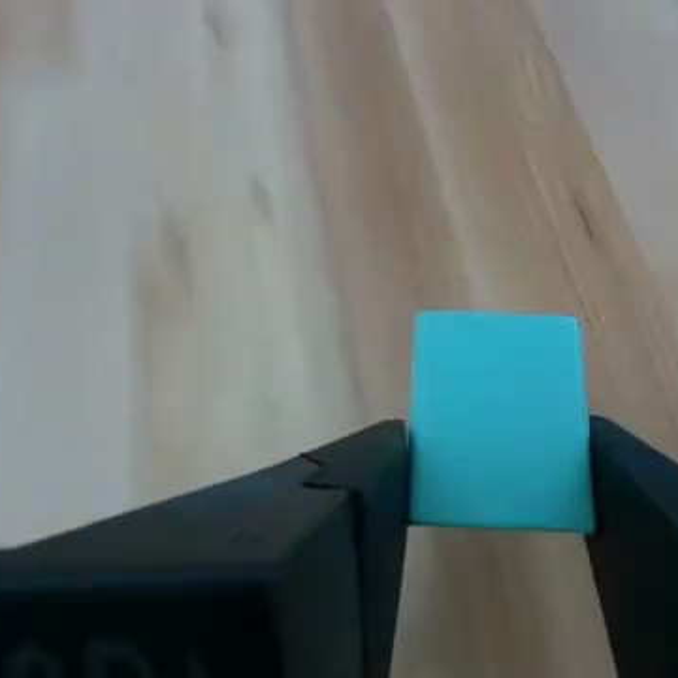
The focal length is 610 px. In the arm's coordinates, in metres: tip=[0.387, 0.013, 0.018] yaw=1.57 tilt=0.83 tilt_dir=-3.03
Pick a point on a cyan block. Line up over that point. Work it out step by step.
Cyan block: pixel (501, 430)
Going straight down, the gripper lands at: (486, 451)
Offset right in the image ≈ 0.002 m
Offset up in the image ≈ -0.001 m
Image right, in the arm's axes = (cos(yaw), sin(yaw)) = (cos(1.57), sin(1.57)) = (0.001, 1.000)
Image up, in the arm's axes = (-sin(yaw), cos(yaw)) = (-1.000, 0.001)
Move = offset right · image right + offset up · image up = 0.002 · (0.001, 1.000) + (-0.001) · (-1.000, 0.001) = (0.001, 0.002) m
Goal = tip + move = (0.387, 0.013) + (0.001, 0.002) = (0.388, 0.015) m
Distance to move = √(0.001² + 0.002²) = 0.002 m
Lined up before moving (within 0.02 m)? 0.002 < 0.02, so yes
